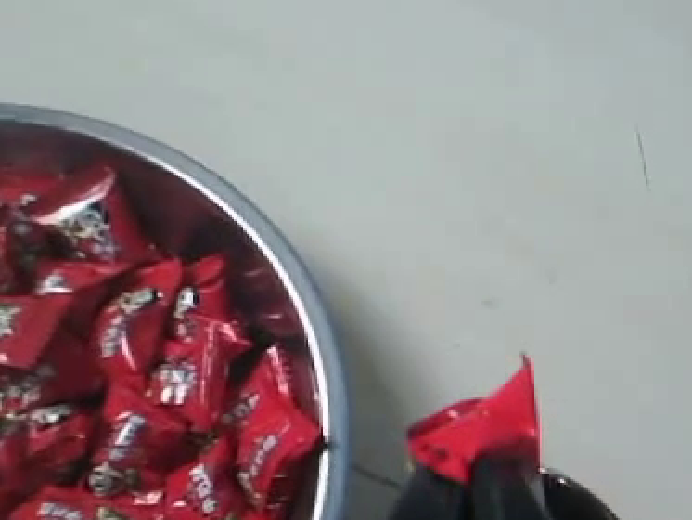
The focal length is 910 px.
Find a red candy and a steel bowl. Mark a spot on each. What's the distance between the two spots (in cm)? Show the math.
Red candy: pixel (86, 212), depth ~ 29.2 cm
Steel bowl: pixel (192, 212), depth ~ 29.3 cm
Offset across the image ~ 3.3 cm
Depth offset = 29.3 - 29.2 = 0.1 cm
Distance = sqrt(offset across the image**2 + depth offset**2) = sqrt(3.3**2 + 0.1**2) = 3.3 cm
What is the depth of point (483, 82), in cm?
37.5
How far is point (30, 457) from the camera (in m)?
0.257
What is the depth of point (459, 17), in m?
0.392
